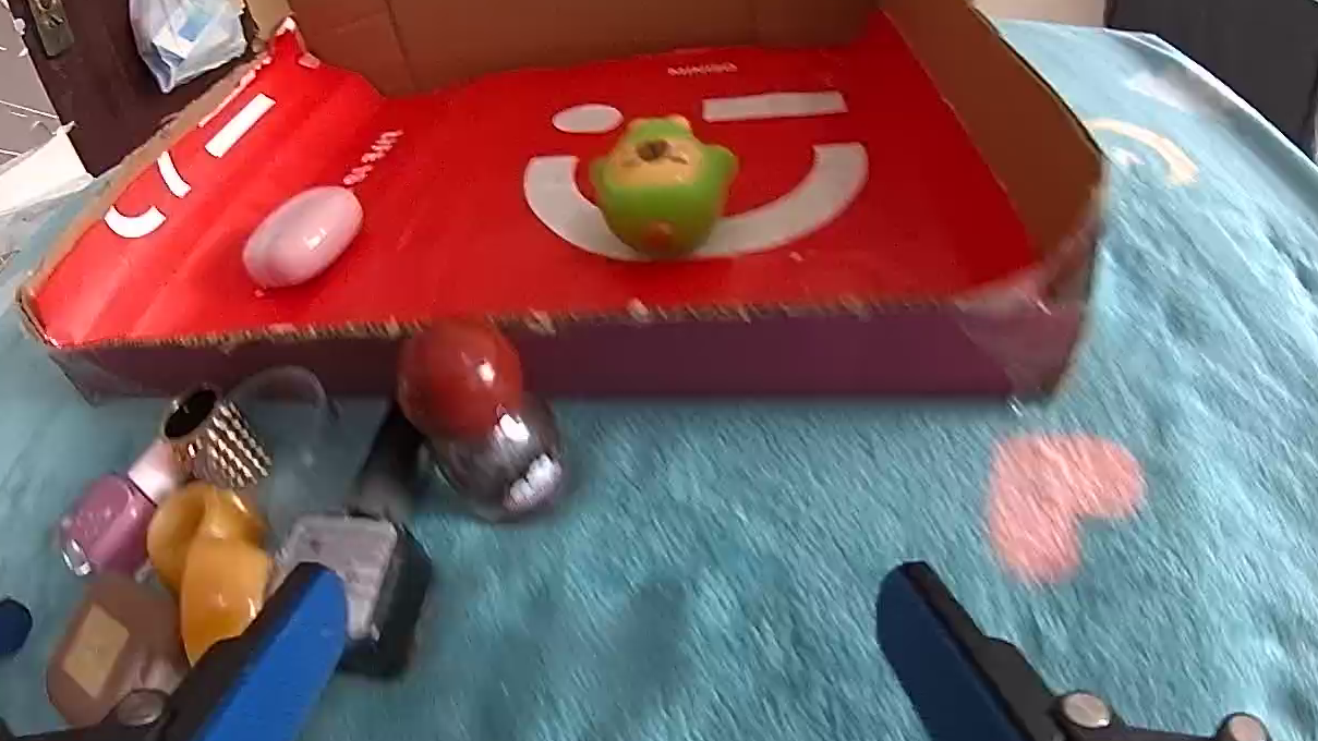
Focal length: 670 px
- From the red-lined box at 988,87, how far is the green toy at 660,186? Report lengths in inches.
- I get 4.1 in.
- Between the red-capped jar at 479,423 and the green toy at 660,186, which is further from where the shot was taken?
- The more distant is the green toy.
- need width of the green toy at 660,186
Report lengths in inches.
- roughly 1.6 in
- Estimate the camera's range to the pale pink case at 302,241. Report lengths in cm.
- 23.5 cm or so.
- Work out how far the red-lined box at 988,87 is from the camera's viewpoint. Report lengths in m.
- Its depth is about 0.159 m.
